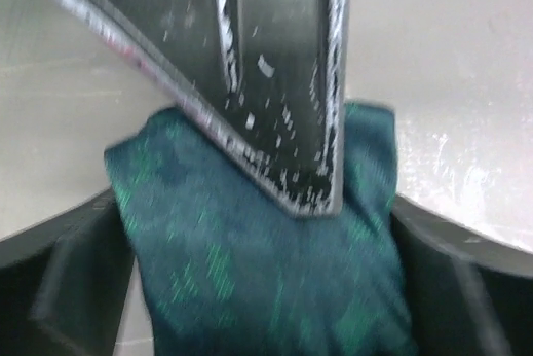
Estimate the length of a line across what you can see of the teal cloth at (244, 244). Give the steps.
True size ≈ 5.7 cm
Edge pixels: (134, 247), (393, 240)
Size in pixels = √((393 - 134)² + (247 - 240)²) = 259 px
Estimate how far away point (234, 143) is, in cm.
8.7
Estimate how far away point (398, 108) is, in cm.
18.9
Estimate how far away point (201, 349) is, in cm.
7.8
